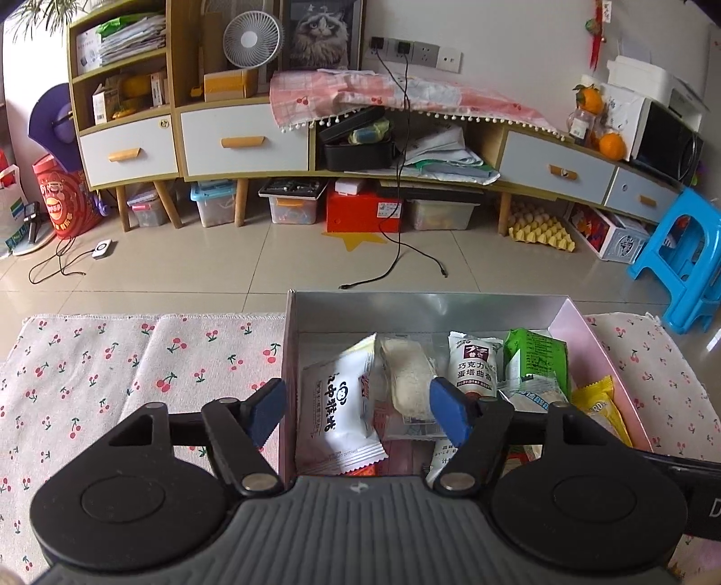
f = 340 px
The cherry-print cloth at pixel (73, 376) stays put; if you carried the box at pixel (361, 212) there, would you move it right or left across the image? left
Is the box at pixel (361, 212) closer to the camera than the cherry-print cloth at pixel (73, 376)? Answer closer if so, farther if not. farther
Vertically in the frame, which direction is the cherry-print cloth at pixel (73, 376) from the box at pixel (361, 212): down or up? down
